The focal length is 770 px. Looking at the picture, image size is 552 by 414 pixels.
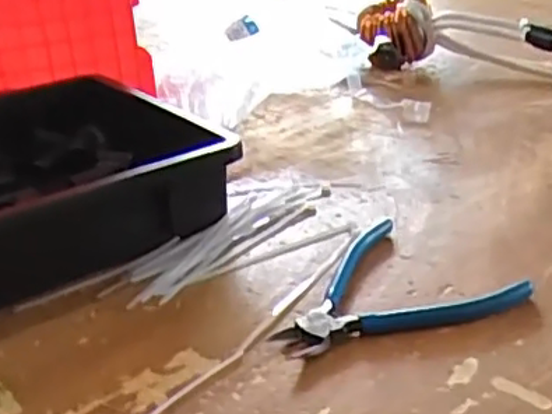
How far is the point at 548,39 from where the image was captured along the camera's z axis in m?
0.733

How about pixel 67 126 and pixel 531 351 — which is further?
pixel 67 126

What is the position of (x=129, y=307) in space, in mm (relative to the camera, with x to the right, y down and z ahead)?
(-87, 60, 470)

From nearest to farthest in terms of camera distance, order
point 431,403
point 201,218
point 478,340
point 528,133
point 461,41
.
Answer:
1. point 431,403
2. point 478,340
3. point 201,218
4. point 528,133
5. point 461,41

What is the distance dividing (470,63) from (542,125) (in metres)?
0.182

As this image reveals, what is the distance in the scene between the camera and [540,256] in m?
0.481

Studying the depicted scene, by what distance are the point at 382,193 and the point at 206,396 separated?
0.246m

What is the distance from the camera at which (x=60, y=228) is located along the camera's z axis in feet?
1.558

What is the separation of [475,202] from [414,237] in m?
0.070

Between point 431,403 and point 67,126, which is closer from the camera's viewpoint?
point 431,403

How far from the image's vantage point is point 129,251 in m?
0.514

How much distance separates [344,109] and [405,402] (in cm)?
43.1

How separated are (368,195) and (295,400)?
9.19 inches

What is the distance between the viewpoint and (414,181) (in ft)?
1.974

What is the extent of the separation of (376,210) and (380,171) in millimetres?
70

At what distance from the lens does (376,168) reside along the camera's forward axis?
0.631m

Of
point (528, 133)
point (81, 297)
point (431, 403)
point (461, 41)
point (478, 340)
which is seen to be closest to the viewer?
point (431, 403)

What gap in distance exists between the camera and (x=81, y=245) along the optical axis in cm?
49.0

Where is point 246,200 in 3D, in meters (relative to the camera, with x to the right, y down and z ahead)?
(-0.022, -0.005, 0.580)

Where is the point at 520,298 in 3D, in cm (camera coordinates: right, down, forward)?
(13.9, 5.2, 43.3)

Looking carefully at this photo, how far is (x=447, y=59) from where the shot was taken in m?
0.850

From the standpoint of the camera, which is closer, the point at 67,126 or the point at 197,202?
the point at 197,202

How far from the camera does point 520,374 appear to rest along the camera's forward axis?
0.386 m
